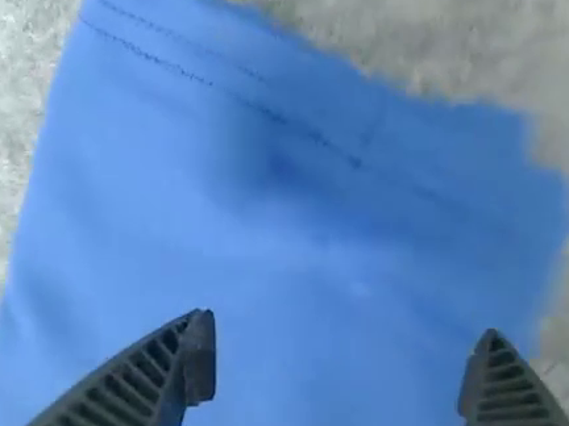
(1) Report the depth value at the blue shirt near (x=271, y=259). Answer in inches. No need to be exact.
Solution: 7 inches
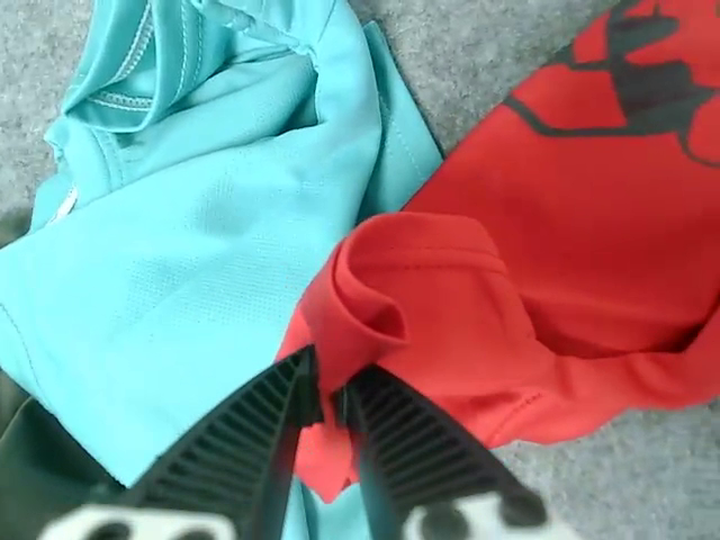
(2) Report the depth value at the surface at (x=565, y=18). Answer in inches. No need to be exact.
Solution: 7 inches
